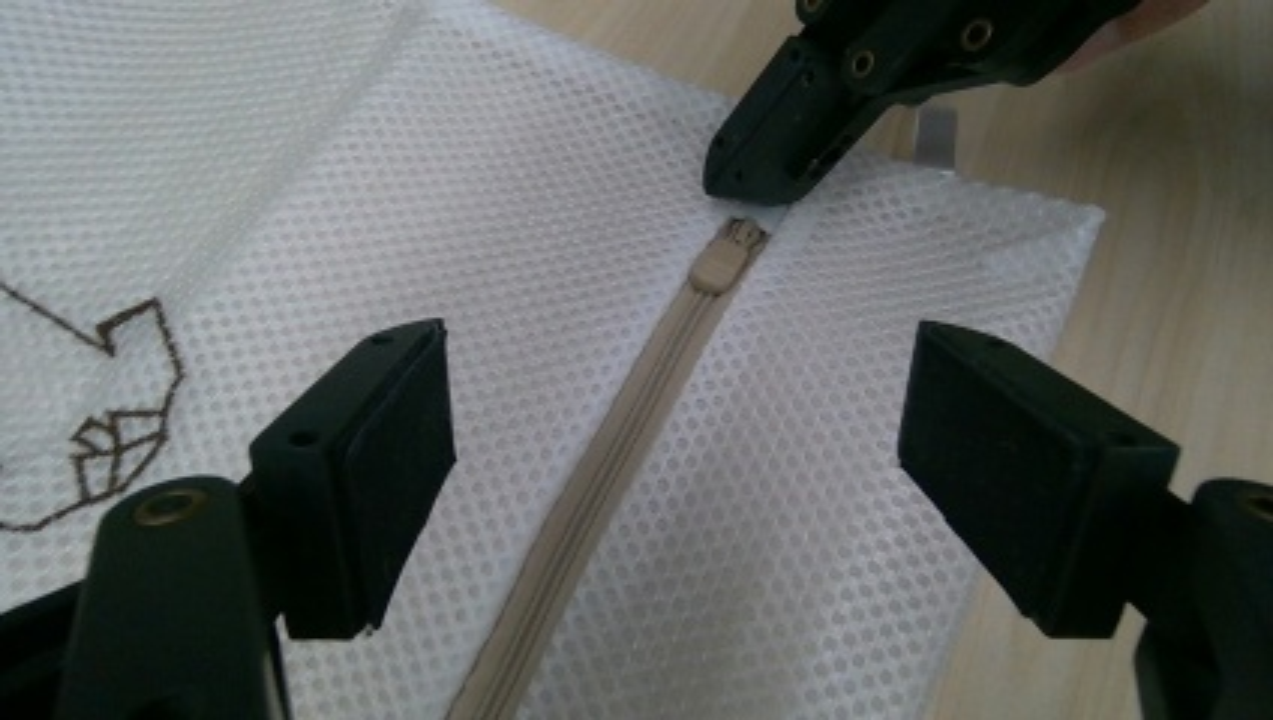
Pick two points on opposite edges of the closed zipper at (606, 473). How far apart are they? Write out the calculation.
Actual size ≈ 1.2 cm
Edges: (580, 459), (628, 485)
Size in the image = √((628 - 580)² + (485 - 459)²) = 55 px
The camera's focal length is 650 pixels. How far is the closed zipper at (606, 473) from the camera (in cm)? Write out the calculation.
Distance = focal length × actual size / size in the image = 650 × 1.2 / 55 = 14.2 cm
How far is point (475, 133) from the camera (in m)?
0.180
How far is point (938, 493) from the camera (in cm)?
9.4
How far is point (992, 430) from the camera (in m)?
0.082
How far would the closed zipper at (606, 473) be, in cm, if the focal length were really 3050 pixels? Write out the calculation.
Distance = focal length × actual size / size in the image = 3050 × 1.2 / 55 = 66.5 cm
